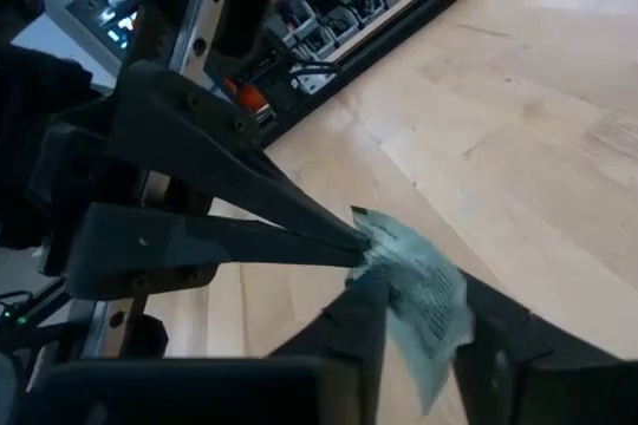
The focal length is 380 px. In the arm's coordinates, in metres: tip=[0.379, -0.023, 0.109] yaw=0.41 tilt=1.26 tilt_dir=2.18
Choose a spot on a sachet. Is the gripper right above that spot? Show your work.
Sachet: at (417, 289)
Spot straight below the gripper: (410, 278)
Offset right in the image: about 0.005 m
Offset up in the image: about -0.010 m
Image right, in the arm's axes = (cos(yaw), sin(yaw)) = (cos(0.41), sin(0.41)) = (0.917, 0.399)
Image up, in the arm's axes = (-sin(yaw), cos(yaw)) = (-0.399, 0.917)
Move = offset right * image right + offset up * image up = 0.005 * (0.917, 0.399) + (-0.010) * (-0.399, 0.917) = (0.009, -0.007) m
New position = tip + move = (0.379, -0.023) + (0.009, -0.007) = (0.388, -0.030) m
Length of the move = sqrt(0.009^2 + (-0.007)^2) = 0.011 m
Lined up (within 0.02 m)? 0.011 < 0.02, so yes
